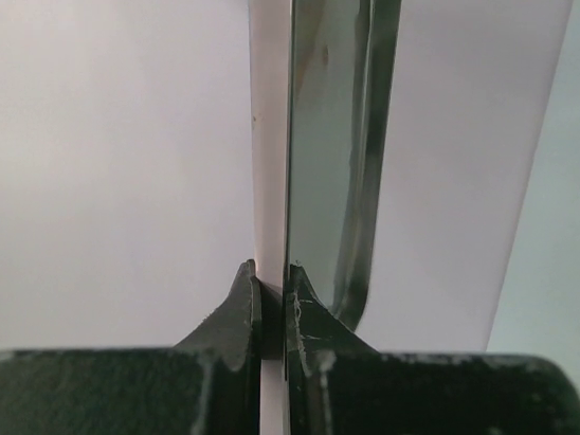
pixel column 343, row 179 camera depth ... 7 inches
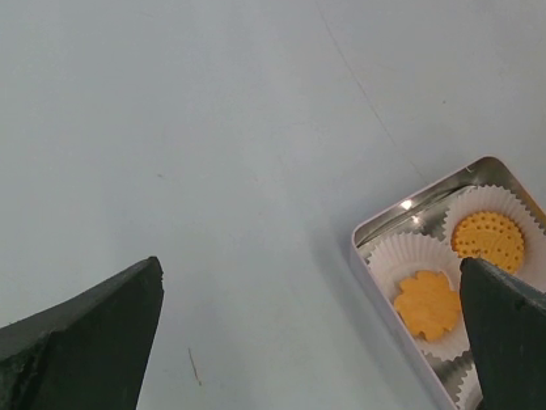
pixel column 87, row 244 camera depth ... 15 inches
